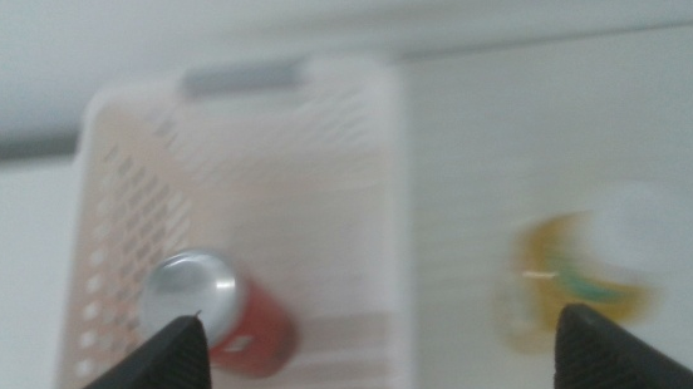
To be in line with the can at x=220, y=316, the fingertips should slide 8.2 cm left.
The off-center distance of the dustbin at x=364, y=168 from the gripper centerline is 0.3 cm left.
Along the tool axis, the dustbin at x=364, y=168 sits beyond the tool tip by 34.7 cm.
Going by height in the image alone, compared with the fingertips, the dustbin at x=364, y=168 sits higher.
